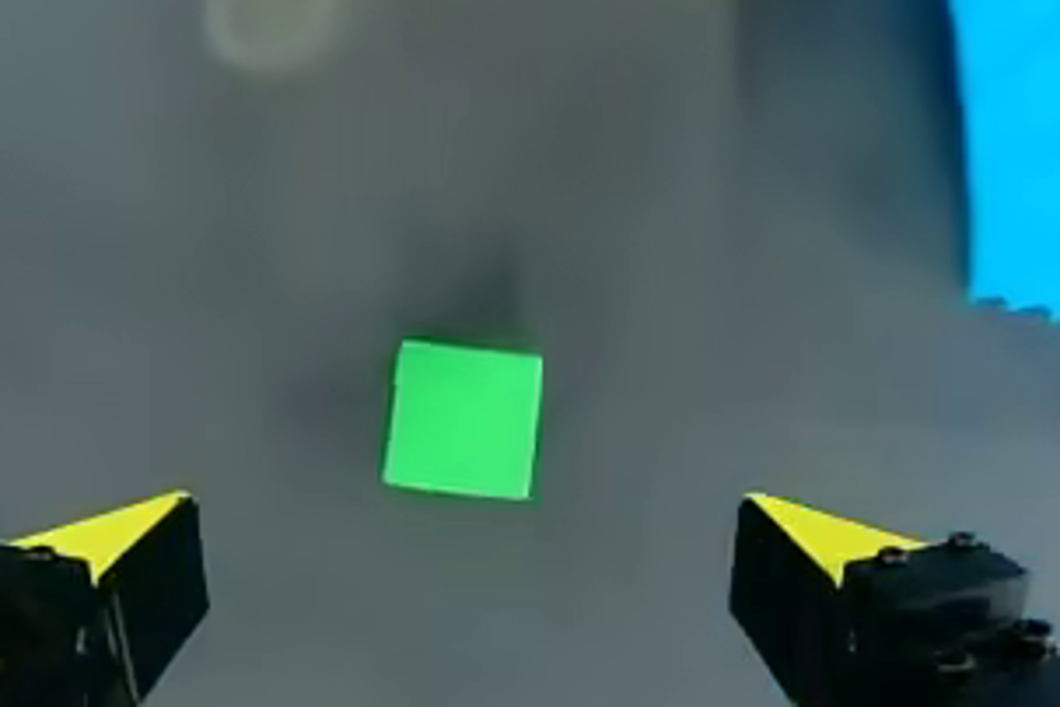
The real width of the green cube at pixel [467, 404] is roughly 29 mm.
From the lens, the green cube at pixel [467, 404] is about 143 mm away.
